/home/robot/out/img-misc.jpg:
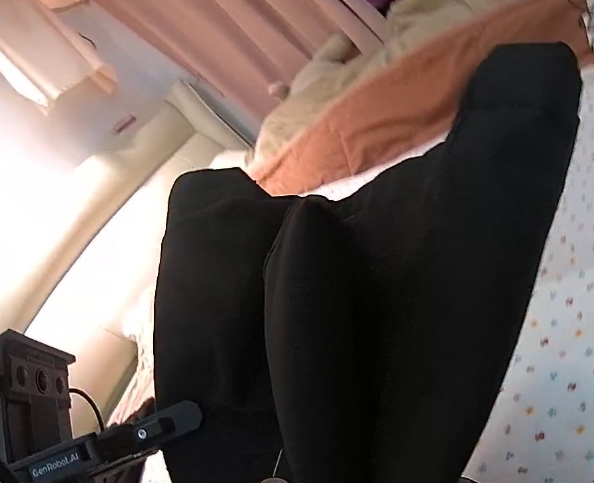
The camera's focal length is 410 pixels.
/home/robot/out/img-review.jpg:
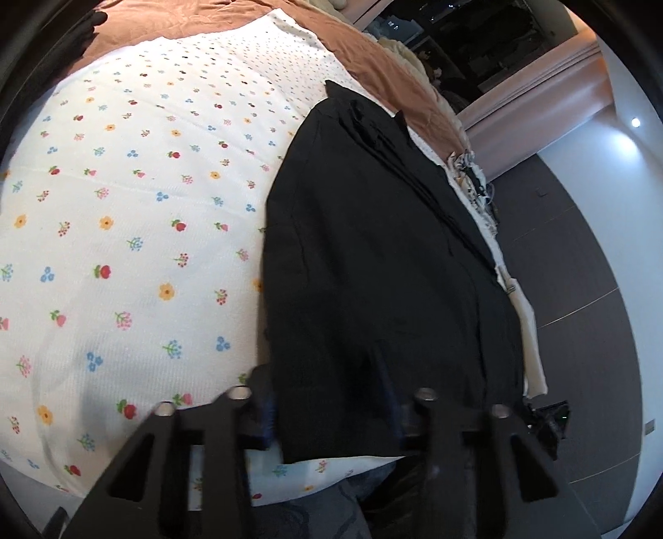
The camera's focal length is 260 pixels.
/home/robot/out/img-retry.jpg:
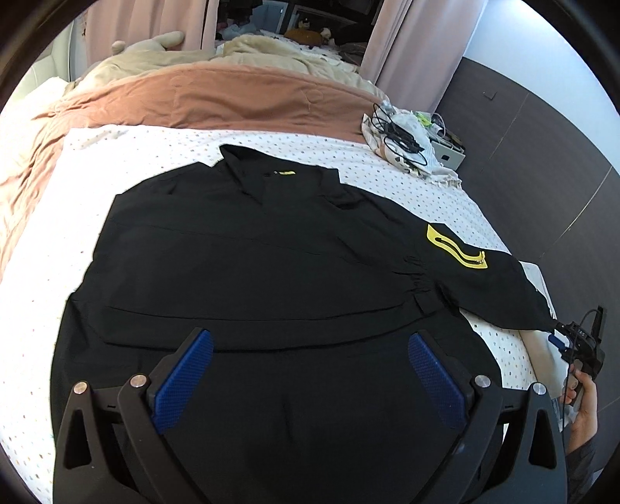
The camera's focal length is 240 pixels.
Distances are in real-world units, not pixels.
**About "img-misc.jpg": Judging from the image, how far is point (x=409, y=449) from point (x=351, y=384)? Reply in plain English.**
Straight line: 17 mm.

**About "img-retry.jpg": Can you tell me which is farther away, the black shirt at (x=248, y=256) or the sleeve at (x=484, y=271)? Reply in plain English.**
The sleeve is more distant.

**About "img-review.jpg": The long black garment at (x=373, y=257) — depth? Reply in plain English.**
Around 182 mm.

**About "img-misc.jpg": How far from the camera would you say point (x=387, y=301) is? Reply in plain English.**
86 mm from the camera.

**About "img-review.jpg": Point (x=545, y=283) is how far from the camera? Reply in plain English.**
1217 mm or so.

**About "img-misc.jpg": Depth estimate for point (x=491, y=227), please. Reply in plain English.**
Somewhere near 69 mm.

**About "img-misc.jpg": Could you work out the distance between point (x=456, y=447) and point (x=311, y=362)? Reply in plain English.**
approx 32 mm

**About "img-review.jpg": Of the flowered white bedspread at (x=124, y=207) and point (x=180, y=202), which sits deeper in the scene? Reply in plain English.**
Point (x=180, y=202).

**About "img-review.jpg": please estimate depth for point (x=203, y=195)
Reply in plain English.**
About 124 mm.

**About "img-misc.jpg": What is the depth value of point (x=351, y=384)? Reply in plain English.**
Point (x=351, y=384) sits about 79 mm away.

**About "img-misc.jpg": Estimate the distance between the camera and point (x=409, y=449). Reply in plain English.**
The camera is 69 mm from point (x=409, y=449).

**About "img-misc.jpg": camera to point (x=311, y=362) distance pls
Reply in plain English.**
Depth: 79 mm.

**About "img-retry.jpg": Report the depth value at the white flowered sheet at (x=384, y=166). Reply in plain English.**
567 mm or so.

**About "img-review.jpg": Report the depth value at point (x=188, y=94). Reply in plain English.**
145 mm, roughly.

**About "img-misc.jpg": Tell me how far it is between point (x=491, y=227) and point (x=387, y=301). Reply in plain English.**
Roughly 28 mm in a straight line.

